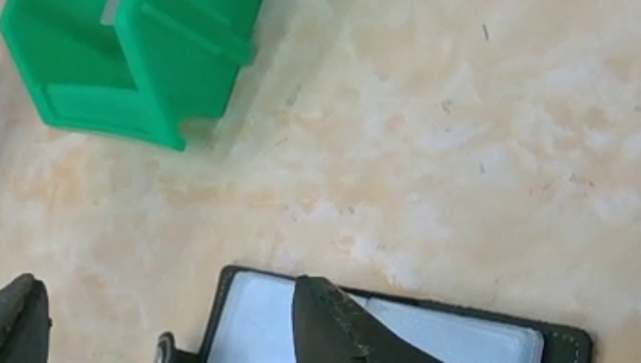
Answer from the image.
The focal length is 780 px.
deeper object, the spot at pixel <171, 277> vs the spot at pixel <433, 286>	The spot at pixel <171, 277>.
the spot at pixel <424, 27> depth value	0.326 metres.
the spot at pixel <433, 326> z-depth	0.271 metres.
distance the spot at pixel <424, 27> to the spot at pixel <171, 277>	0.162 metres.
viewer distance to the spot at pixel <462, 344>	0.264 metres.
